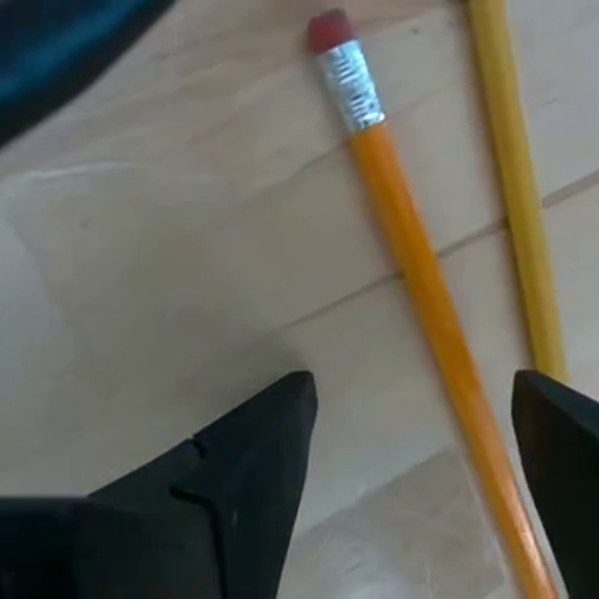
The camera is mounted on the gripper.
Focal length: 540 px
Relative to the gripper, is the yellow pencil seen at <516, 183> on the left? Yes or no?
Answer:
No
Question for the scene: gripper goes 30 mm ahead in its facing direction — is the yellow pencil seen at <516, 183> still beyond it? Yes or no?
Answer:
No
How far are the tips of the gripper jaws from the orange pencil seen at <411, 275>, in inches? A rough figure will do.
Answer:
1
